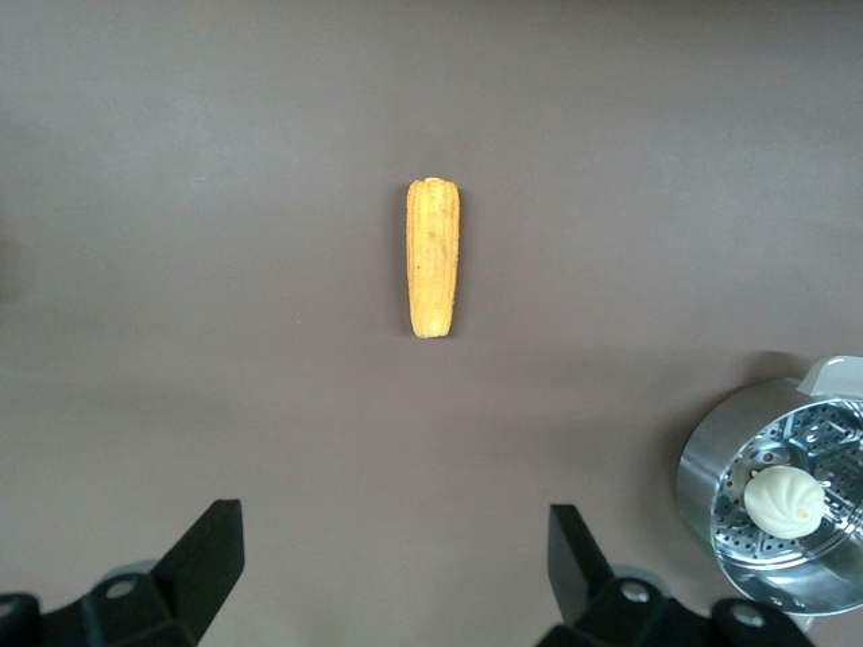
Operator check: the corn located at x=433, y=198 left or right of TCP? right
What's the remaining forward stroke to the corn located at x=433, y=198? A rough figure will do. about 14 in
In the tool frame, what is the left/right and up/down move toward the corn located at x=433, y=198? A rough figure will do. 1 in right, then 6 in up
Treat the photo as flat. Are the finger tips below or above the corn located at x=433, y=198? below
